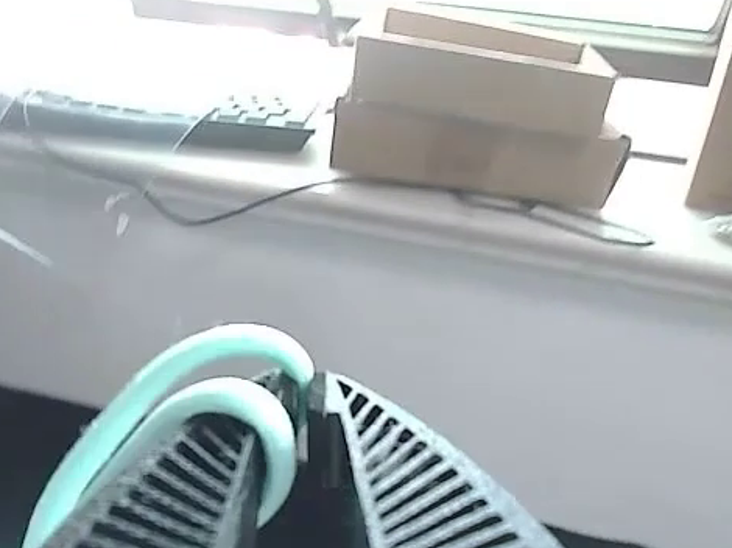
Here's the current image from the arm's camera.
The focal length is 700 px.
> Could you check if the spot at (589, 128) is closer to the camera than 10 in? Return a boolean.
false
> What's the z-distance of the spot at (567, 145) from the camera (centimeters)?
43.1 cm
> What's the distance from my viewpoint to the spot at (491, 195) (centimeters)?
45.9 cm
